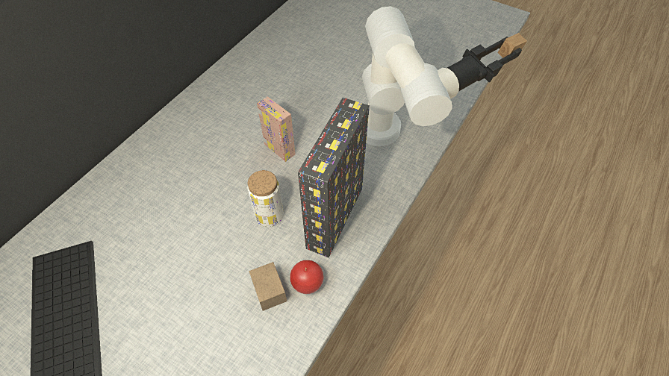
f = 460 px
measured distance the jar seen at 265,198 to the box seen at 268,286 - 7 in
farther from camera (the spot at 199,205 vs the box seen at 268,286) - the spot at 199,205
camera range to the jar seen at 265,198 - 40 in
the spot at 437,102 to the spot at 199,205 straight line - 25 in
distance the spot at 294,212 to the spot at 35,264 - 24 in
